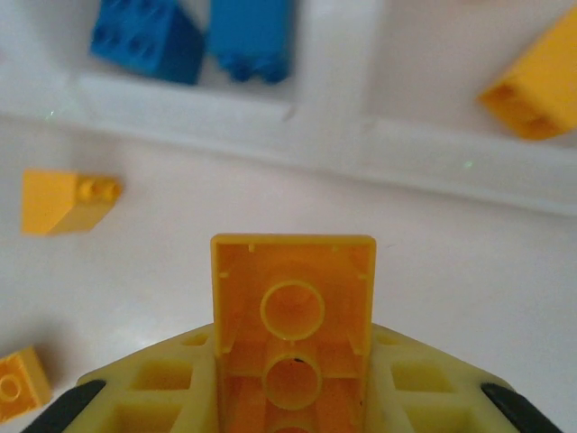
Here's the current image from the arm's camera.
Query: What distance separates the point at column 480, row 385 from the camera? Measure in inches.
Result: Estimated at 2.5 inches.
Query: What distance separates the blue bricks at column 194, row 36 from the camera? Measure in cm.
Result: Approximately 16.5 centimeters.
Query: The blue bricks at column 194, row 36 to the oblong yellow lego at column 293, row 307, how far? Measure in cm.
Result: 14.3 centimeters or so.
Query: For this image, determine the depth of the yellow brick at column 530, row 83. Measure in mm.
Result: Depth: 130 millimeters.
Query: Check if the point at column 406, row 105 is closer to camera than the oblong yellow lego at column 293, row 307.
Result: nope
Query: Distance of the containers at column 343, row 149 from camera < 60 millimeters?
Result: nope
